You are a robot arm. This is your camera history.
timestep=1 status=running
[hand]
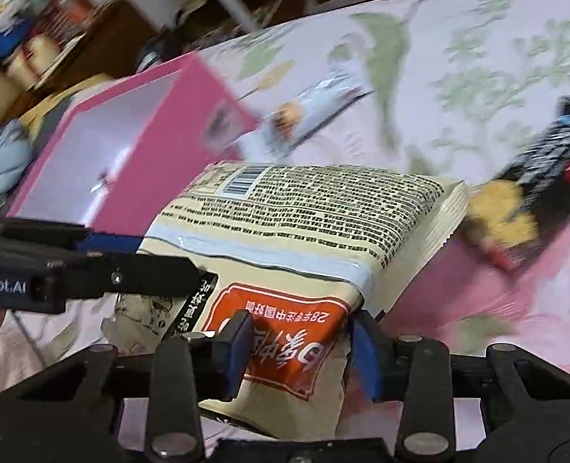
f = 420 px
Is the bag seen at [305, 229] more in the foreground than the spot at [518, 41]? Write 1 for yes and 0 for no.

1

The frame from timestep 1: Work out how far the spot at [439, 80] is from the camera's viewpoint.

Estimated at 12.5 in.

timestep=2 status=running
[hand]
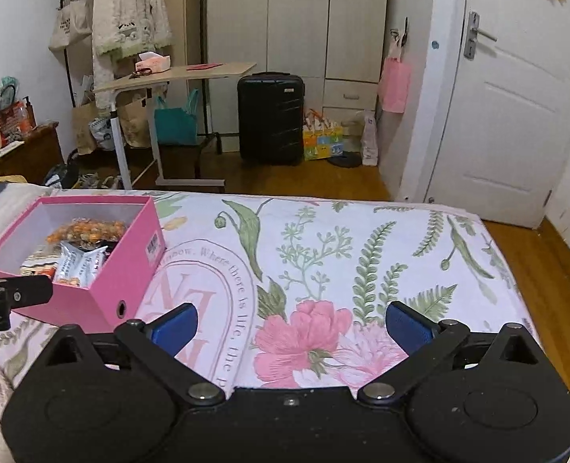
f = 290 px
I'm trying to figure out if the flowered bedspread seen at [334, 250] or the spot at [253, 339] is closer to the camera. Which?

The spot at [253, 339] is nearer the lens.

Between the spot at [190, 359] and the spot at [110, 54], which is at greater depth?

The spot at [110, 54], I'd say.

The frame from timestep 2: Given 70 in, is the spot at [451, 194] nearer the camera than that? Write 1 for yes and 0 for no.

1

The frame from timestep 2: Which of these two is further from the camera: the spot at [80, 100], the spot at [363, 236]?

The spot at [80, 100] is the more distant one.

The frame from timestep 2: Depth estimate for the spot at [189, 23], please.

56.3 in, roughly.

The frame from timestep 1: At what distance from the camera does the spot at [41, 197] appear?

20.5 in or so.

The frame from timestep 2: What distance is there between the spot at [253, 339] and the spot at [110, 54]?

Close to 60.6 in.

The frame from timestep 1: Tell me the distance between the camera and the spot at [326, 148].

Estimated at 14.1 in.

